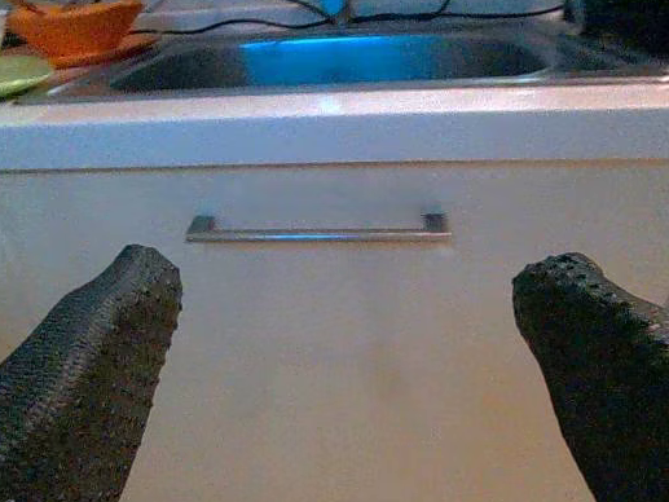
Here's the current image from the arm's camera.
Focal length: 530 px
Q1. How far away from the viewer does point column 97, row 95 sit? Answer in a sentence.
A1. The estimated depth of point column 97, row 95 from the camera is 17.2 in.

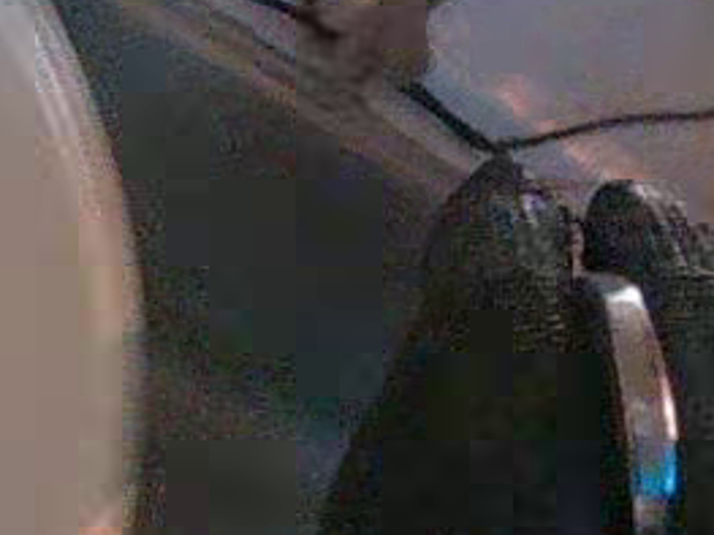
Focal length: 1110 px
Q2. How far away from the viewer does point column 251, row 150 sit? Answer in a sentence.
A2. The estimated depth of point column 251, row 150 from the camera is 19.2 in.

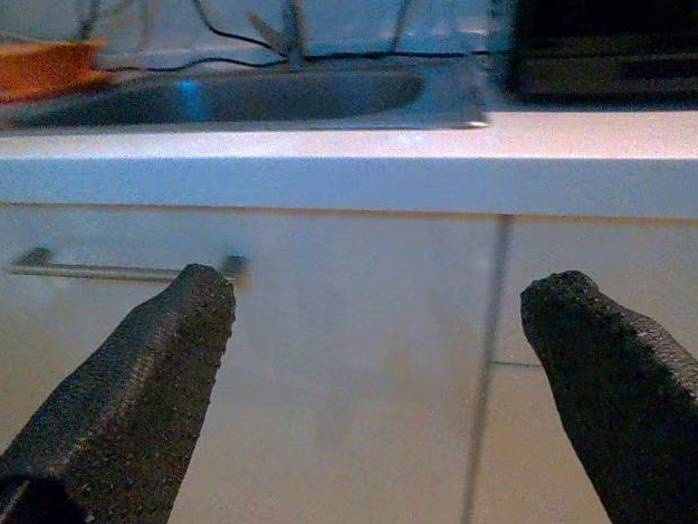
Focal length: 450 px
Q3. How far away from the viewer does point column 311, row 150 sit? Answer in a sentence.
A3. The estimated depth of point column 311, row 150 from the camera is 10.7 in.

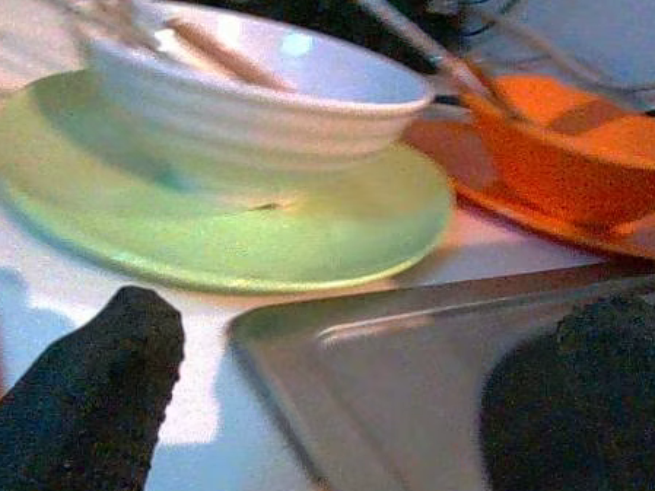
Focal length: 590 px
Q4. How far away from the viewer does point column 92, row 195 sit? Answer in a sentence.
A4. The estimated depth of point column 92, row 195 from the camera is 9.5 in.

